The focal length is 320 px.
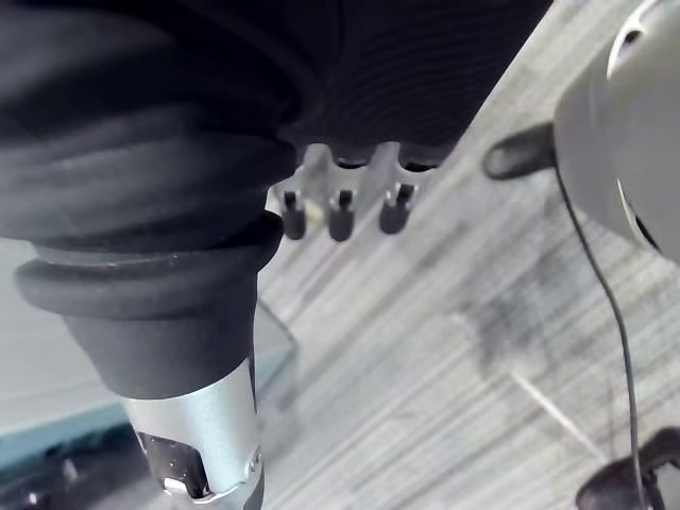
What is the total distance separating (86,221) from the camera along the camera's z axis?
0.156 feet

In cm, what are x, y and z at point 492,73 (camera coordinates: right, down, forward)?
(3.3, -3.9, 6.5)

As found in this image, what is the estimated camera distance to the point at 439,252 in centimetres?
59.9

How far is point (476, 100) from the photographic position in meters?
0.072

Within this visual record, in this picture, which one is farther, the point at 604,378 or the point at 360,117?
the point at 604,378

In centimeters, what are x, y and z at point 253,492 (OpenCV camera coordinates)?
(-2.8, 8.2, 11.7)

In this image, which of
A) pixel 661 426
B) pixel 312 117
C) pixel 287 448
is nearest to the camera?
pixel 312 117

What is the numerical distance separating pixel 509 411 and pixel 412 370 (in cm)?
17.3

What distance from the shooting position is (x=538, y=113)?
51.7cm

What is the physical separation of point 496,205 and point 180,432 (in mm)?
597

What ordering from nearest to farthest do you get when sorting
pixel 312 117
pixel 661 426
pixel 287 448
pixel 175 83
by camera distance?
pixel 175 83, pixel 312 117, pixel 661 426, pixel 287 448

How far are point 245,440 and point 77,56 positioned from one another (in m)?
0.090

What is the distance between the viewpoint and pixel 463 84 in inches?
2.57

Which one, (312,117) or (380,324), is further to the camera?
(380,324)

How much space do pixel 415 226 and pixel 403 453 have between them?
1.472 feet

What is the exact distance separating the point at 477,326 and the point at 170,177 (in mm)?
613

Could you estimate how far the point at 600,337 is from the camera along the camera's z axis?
0.506 m

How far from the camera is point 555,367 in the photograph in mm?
531

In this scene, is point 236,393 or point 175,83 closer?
point 175,83

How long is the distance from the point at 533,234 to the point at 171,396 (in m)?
0.603

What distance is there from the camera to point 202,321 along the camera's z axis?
0.064 meters

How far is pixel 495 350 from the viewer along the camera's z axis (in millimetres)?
564

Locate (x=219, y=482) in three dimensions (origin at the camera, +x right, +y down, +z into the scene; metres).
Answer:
(-0.032, 0.062, 0.092)
